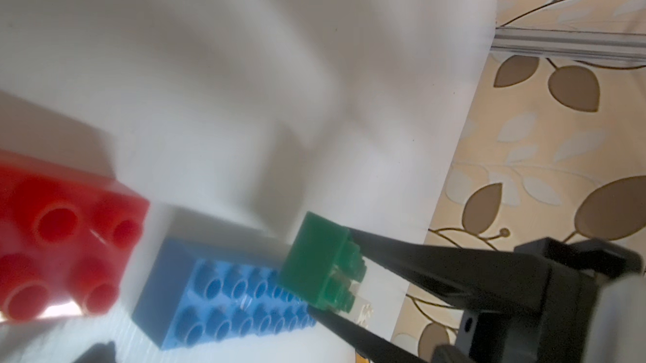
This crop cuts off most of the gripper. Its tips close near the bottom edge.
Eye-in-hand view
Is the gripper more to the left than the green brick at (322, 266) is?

yes

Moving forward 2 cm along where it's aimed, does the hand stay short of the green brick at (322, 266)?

yes

